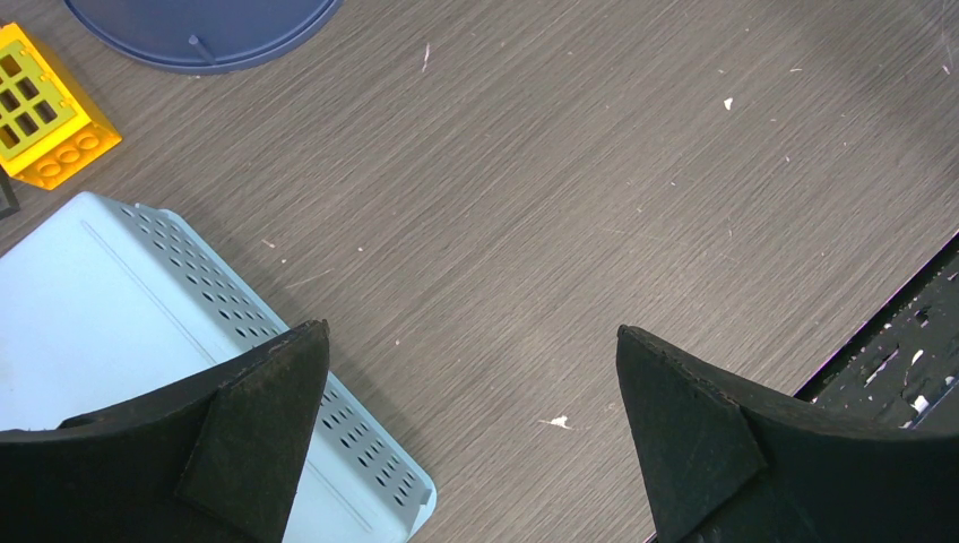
how far to the small light-blue basket at (x=128, y=308) from the fingertips
Answer:
8.6 in.
How close are the fingertips to the yellow block at (x=58, y=132), distance-wise?
Answer:
14.0 in.
